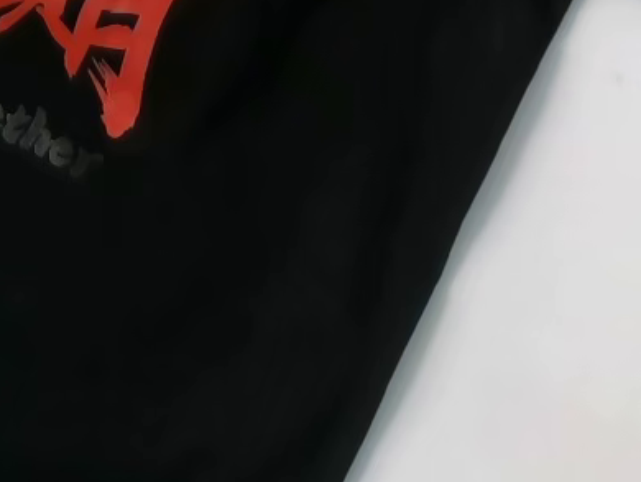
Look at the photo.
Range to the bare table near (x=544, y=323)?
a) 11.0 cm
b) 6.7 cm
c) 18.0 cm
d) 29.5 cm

d

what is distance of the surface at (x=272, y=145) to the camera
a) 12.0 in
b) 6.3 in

a

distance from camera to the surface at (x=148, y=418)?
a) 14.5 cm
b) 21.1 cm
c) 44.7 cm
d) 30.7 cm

d

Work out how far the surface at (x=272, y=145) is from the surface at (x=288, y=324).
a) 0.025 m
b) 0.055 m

b

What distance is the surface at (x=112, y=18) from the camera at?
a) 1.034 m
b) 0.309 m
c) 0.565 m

b

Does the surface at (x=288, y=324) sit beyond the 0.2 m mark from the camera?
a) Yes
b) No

a

